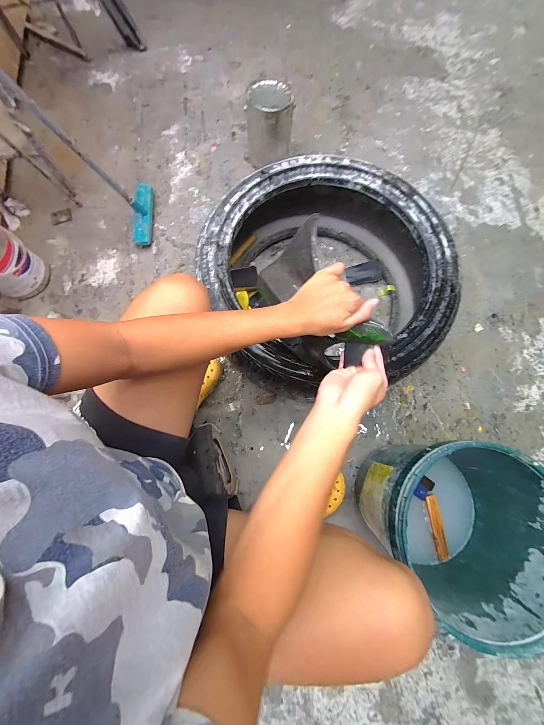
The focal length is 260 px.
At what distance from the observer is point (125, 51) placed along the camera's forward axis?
48.71 inches

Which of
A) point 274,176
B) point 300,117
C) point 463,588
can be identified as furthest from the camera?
point 300,117

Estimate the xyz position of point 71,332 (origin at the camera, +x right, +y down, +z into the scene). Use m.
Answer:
(-0.198, -0.030, 0.253)

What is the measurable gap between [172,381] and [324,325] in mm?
238

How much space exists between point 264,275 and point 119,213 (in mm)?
861

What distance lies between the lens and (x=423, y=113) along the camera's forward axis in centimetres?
112.7

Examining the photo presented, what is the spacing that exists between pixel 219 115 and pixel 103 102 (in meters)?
0.530

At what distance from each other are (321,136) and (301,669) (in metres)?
1.542

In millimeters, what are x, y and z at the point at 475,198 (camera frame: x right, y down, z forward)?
(801, -645, 1010)

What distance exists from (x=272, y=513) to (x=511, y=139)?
1716 mm

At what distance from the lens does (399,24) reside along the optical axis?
1278 millimetres

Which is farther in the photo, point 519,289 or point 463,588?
point 519,289

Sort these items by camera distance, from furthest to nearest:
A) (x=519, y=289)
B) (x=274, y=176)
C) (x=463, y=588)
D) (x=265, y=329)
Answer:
1. (x=519, y=289)
2. (x=274, y=176)
3. (x=463, y=588)
4. (x=265, y=329)

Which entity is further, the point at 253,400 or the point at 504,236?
the point at 504,236

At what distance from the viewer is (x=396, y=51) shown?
1224 mm

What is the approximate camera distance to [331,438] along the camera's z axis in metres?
0.291

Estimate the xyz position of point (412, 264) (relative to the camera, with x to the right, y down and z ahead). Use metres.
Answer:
(0.458, -0.320, 0.837)

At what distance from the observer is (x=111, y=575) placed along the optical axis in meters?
0.154

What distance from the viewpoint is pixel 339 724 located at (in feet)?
2.008

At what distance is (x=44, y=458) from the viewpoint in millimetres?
168

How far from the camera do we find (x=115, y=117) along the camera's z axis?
41.46 inches

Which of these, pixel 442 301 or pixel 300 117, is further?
pixel 300 117

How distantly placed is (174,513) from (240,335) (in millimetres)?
253
